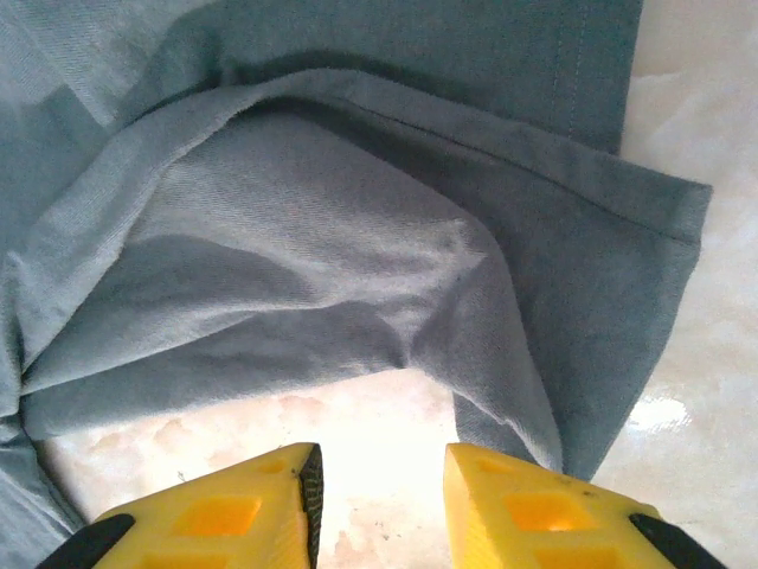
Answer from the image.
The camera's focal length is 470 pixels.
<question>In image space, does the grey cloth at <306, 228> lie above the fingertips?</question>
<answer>Yes.</answer>
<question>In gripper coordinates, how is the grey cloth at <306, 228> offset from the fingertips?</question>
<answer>It's 24 mm left, 24 mm up and 77 mm forward.</answer>
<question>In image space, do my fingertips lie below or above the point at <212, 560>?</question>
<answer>In the photo, the fingertips are above the point at <212, 560>.</answer>
